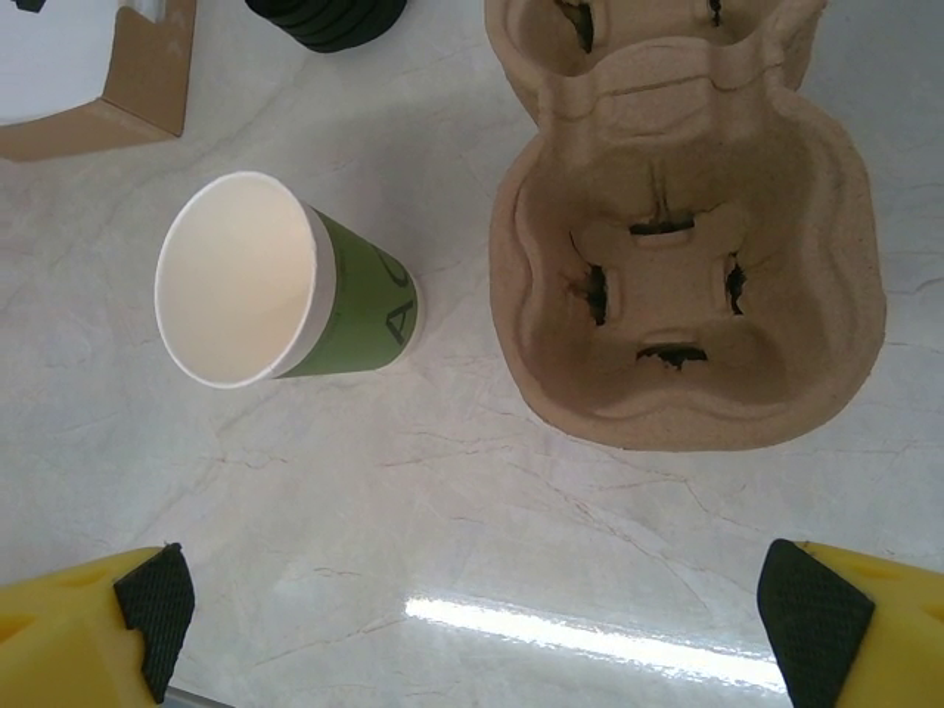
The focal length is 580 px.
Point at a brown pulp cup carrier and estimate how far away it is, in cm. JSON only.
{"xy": [689, 298], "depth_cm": 20.4}
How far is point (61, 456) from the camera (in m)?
0.443
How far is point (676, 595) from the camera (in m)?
0.255
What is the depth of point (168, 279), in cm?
25.1
